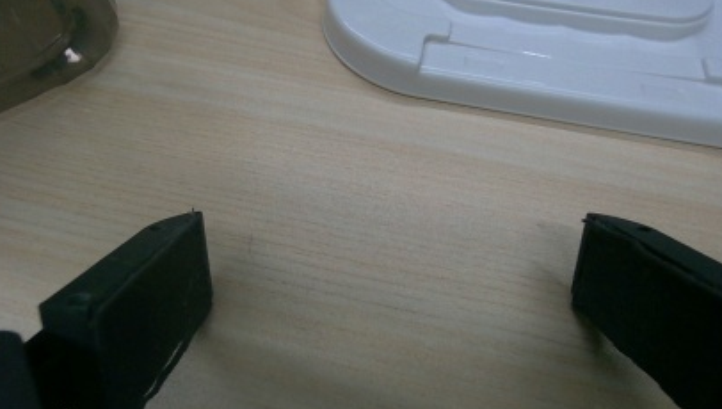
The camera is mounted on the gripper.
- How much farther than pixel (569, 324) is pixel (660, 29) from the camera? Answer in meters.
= 0.033
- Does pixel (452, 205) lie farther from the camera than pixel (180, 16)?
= No.
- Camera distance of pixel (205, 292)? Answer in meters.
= 0.081
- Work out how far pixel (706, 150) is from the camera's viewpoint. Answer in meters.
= 0.119
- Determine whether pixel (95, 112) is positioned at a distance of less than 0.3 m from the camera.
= Yes.
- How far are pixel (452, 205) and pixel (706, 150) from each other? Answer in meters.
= 0.083
